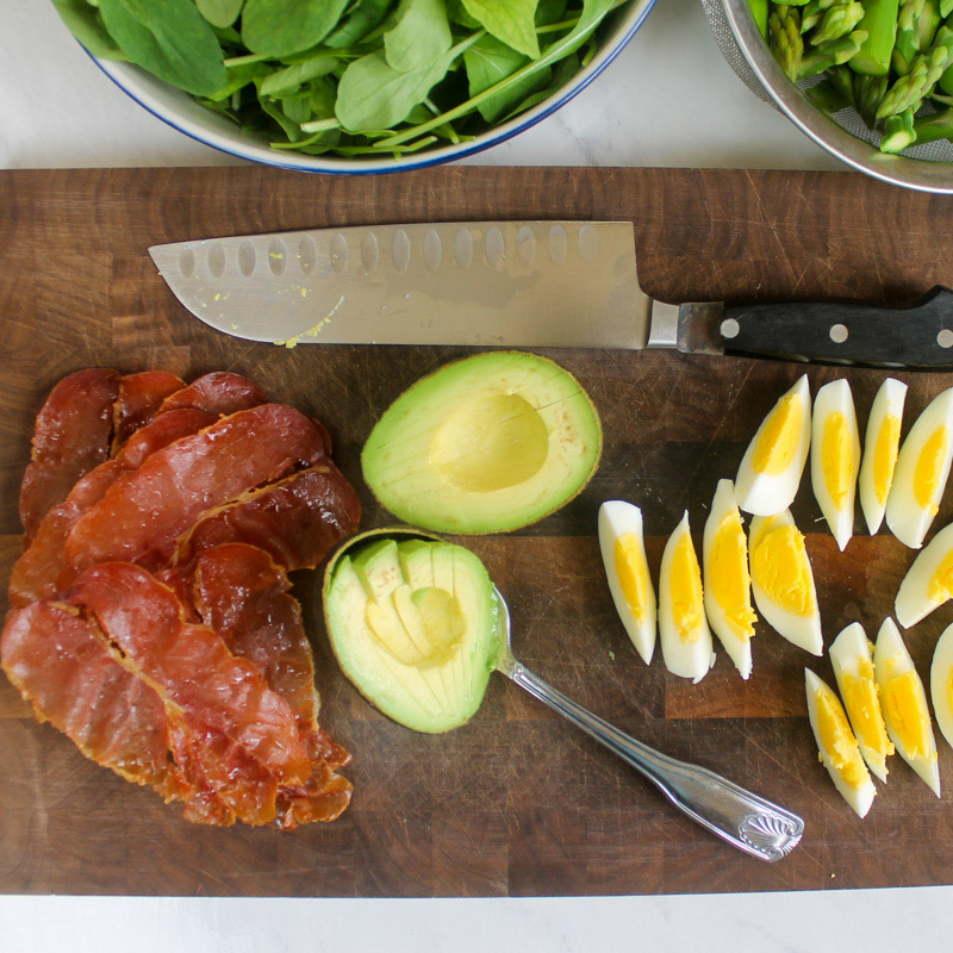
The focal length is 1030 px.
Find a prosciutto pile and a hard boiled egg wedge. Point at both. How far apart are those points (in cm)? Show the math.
Prosciutto pile: at (181, 592), depth ~ 34.7 cm
Hard boiled egg wedge: at (727, 578), depth ~ 35.6 cm
Offset in the image plane ~ 18.6 cm
Depth offset = 35.6 - 34.7 = 0.9 cm
Straight-line distance = sqrt(offset in the image plane**2 + depth offset**2) = sqrt(18.6**2 + 0.9**2) = 18.6 cm
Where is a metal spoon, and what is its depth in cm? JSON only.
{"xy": [658, 767], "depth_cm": 35.8}
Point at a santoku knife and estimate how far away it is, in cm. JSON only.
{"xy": [527, 296], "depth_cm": 35.5}
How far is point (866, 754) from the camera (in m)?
0.362
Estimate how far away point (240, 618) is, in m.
0.347
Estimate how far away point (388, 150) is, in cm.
31.9
